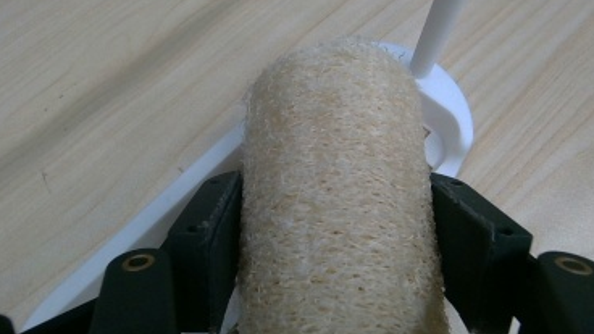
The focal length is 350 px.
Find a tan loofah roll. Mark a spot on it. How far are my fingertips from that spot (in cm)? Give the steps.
Where the fingertips would meet: pixel (330, 199), depth ≈ 11.4 cm
Tan loofah roll: pixel (338, 207), depth ≈ 6.0 cm
Forward = object depth - fingertip depth = 6.0 - 11.4 = -5.4 cm
Right of the fingertips ≈ -0.3 cm
Down from the fingertips ≈ -0.2 cm
Straight-line distance = √(forward² + right² + down²) = √((-5.4)² + (-0.3)² + (-0.2)²) = 5.4 cm
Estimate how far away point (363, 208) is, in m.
0.061
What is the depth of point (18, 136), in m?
0.136
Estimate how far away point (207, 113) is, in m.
0.137
